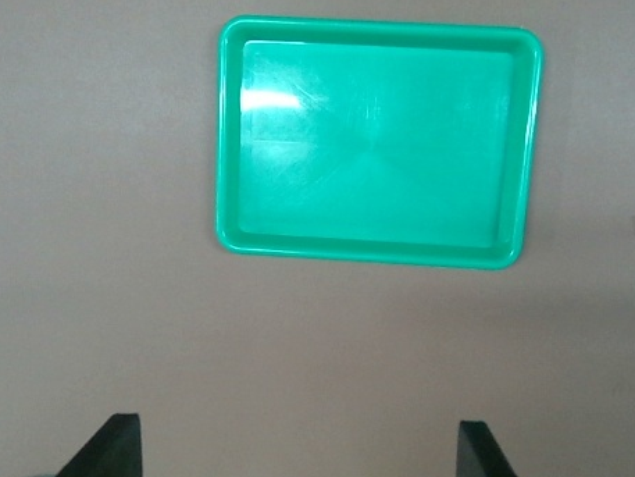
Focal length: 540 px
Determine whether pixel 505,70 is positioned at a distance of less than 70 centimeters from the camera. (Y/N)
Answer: Y
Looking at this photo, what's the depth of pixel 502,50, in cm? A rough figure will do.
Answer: Roughly 57 centimeters from the viewpoint.
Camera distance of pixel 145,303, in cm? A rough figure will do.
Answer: Close to 65 centimeters.
